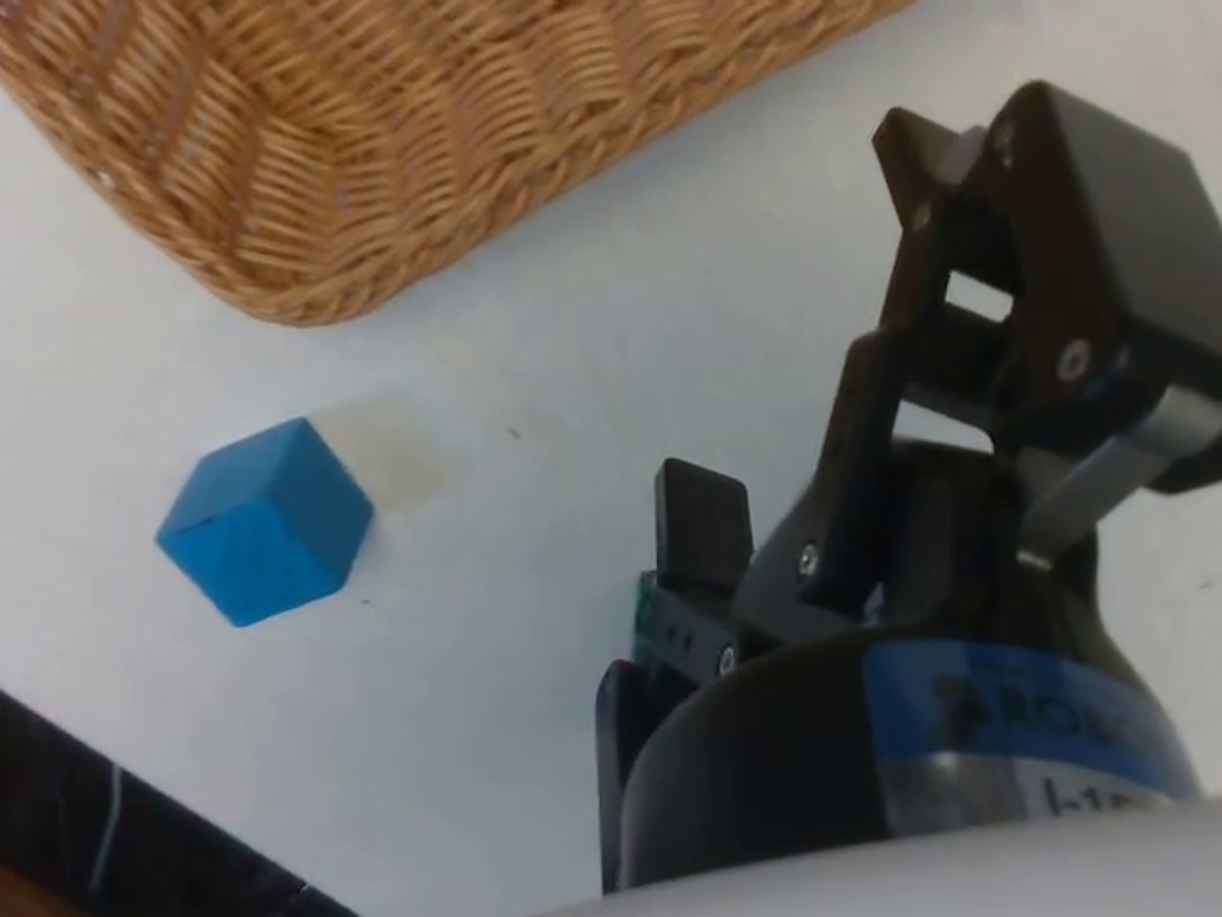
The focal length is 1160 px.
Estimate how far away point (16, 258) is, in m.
0.408
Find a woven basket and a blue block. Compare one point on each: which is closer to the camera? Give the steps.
Woven basket: at (316, 151), depth ≈ 36.0 cm
Blue block: at (264, 526), depth ≈ 40.7 cm
Depths: 36.0 < 40.7
Closer: woven basket
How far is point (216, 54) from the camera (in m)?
0.344
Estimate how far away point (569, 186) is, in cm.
31.8
